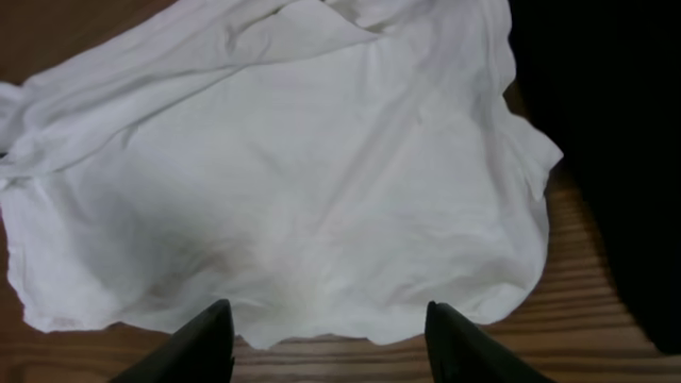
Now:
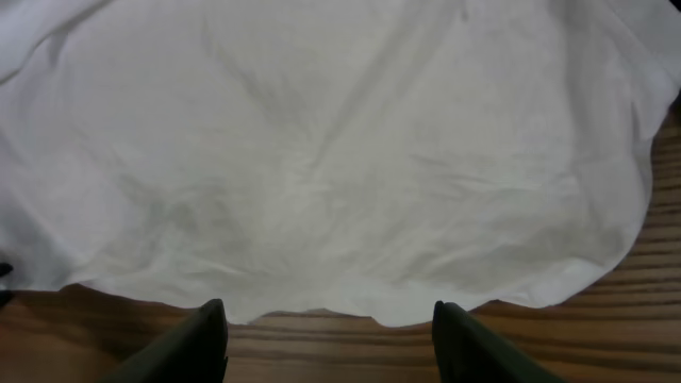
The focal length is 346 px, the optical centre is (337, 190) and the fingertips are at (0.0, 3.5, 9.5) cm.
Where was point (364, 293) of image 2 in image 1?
[359, 318]
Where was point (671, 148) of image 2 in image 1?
[562, 205]
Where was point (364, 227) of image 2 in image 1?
[358, 266]
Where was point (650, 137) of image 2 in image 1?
[541, 200]
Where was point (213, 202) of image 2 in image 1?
[240, 251]
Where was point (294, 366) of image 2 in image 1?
out of view
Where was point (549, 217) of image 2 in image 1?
[486, 254]
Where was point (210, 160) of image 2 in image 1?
[239, 218]
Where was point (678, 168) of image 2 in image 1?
[564, 219]
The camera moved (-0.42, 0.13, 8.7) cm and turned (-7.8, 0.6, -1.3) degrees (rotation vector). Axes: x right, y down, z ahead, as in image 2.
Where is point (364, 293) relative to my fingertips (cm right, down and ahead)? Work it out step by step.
In image 1: (359, 318)
Lens distortion: small
With the camera's turn undone = (359, 318) rotated by (7.8, -0.6, 1.3) degrees = (352, 267)
Disparity in y = 267 - 293 = -26 px
Pixels from centre = 267 - 190 = 77 px
Depth = (focal length * move down - pixels from centre * move ahead) / disparity = (346 * 0.13 - 77 * 8.7) / (-26) = (44.98 - 669.9) / (-26) = -624.92 / (-26) = 24.0 cm
Right of the camera = (x - centre x) * depth / focal length = (364 - 337) * 24.0 / 346 = 1.9 cm
Down from the camera = (y - centre y) * depth / focal length = (293 - 190) * 24.0 / 346 = 7.1 cm
Offset = (right, down, depth) - fingertips = (1.9, 7.1, 24.0) - (0.0, 3.5, 9.5) = (1.9, 3.6, 14.5) cm
Would the fingertips close on that exact spot? no
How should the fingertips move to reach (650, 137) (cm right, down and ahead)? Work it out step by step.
In image 1: (541, 200)
Lens distortion: small
With the camera's turn undone = (541, 200) rotated by (7.8, -0.6, 1.3) degrees = (537, 157)
Disparity in x = 537 - 650 = -113 px
Pixels from centre = 537 - 337 = 200 px
Depth = (focal length * move right - pixels from centre * move ahead) / disparity = (346 * (-0.42) - 200 * 8.7) / (-113) = (-145.32 - 1740) / (-113) = -1885.32 / (-113) = 16.7 cm
Right of the camera ≈ 15.3 cm
Down from the camera ≈ -2.6 cm
Offset = (right, down, depth) - fingertips = (15.3, -2.6, 16.7) - (0.0, 3.5, 9.5) = (15.3, -6.1, 7.2) cm
Would the fingertips close on that exact spot? no
